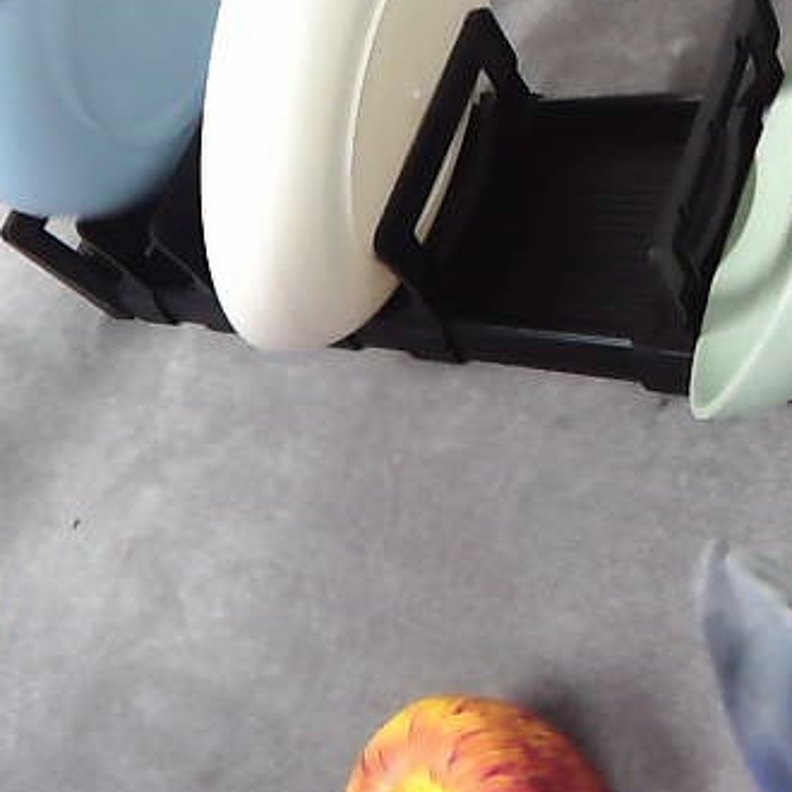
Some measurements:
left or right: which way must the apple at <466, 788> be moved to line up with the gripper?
Left
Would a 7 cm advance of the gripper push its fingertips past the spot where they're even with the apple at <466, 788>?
No
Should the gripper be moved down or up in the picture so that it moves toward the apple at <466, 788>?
Down
